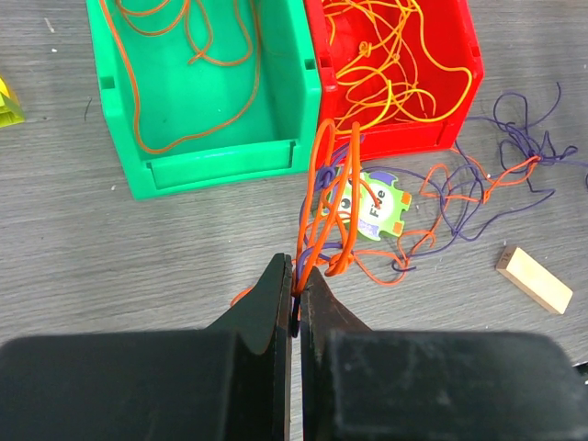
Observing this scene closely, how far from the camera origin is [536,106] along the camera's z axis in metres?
0.377

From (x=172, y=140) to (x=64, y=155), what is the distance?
71mm

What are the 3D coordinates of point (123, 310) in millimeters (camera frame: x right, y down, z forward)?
(-117, 62, 274)

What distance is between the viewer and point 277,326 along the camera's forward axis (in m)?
0.084

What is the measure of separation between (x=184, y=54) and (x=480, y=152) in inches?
10.46

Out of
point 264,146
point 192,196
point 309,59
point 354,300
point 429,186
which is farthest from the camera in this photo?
point 429,186

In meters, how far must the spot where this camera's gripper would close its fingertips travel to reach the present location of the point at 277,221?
0.158

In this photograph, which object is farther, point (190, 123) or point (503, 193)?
point (503, 193)

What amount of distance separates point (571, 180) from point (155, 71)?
391 millimetres

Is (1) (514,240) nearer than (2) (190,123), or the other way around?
(2) (190,123)

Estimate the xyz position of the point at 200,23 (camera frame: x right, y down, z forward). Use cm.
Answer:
(-7.0, -14.8, 29.9)

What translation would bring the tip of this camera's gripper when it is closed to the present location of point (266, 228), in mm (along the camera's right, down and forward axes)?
(-22, -13, 154)

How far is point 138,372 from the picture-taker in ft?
0.105

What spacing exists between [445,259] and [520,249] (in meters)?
0.070

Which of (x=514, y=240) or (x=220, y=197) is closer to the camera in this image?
(x=220, y=197)

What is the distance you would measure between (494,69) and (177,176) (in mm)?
310

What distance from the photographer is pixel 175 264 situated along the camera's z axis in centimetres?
28.5

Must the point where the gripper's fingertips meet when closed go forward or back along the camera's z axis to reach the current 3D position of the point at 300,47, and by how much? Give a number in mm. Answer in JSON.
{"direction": "forward", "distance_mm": 87}

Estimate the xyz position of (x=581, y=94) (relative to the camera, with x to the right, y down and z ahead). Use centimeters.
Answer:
(29.3, -12.9, 39.3)

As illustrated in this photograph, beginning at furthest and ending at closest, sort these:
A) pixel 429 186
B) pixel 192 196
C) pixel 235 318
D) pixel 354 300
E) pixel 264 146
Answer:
pixel 429 186
pixel 354 300
pixel 192 196
pixel 264 146
pixel 235 318

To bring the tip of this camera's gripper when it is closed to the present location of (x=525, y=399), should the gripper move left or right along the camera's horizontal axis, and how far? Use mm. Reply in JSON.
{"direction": "right", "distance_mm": 17}

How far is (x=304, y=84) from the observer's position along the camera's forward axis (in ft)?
0.777

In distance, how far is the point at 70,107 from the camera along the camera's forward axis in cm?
27.5

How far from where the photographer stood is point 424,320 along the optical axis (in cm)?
33.1

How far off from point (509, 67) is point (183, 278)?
35.3cm

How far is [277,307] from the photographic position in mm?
95

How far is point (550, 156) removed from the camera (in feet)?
1.236
